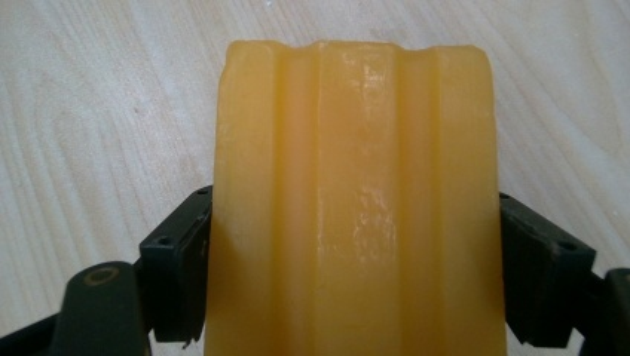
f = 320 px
Input: what is distance of point (x=501, y=229) to the camera
(1) 3.0 inches
(2) 1.4 inches
Output: 1
Input: How long would a straight line from point (x=167, y=135) to point (x=452, y=60) be?
(1) 1.7 inches
(2) 3.6 inches
(3) 7.6 inches
Output: 2
Input: Is point (x=155, y=163) less than 1.8 inches from the camera?
(1) Yes
(2) No
Output: 2
